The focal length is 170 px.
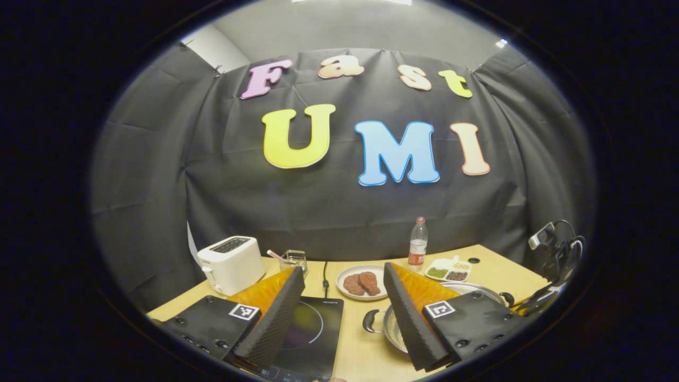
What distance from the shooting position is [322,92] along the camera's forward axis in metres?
0.682

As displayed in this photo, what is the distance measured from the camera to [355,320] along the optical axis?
0.305 meters

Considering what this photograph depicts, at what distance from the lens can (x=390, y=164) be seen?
2.153 feet

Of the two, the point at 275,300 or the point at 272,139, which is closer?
the point at 275,300

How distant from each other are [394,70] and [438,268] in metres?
1.080

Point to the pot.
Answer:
(390, 331)

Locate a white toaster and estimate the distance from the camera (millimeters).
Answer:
(231, 263), 384 millimeters

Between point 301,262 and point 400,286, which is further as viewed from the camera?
point 301,262

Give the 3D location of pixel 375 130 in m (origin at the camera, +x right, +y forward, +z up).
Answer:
(0.156, 0.651, 0.302)

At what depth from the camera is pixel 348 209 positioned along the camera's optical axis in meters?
0.675

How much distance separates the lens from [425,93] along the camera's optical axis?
63.6 centimetres

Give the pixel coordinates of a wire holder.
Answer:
(294,257)

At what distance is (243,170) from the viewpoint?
0.664 meters

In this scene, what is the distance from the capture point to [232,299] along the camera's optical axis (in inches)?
2.83

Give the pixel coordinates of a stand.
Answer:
(551, 244)

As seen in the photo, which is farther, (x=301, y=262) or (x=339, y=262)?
(x=339, y=262)

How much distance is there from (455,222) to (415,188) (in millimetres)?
271

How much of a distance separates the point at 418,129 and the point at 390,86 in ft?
0.976

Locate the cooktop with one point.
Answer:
(313, 329)

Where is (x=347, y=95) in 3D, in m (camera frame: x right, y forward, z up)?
(0.041, 0.671, 0.523)

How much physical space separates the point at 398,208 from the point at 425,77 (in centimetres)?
85.7

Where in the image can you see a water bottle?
(418, 246)

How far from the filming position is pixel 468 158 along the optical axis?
60.9cm
